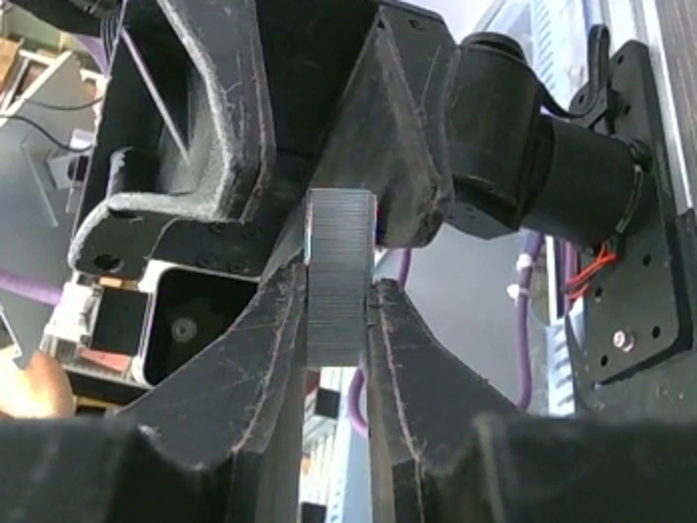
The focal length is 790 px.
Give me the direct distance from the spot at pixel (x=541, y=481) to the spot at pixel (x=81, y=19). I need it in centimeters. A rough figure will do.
27 cm

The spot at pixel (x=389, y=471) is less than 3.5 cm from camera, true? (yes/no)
no

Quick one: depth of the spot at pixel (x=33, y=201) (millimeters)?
804 mm

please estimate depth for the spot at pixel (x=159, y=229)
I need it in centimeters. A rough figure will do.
21 cm

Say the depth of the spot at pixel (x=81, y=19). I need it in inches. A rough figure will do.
11 in

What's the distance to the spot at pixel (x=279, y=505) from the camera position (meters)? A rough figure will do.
0.09 m

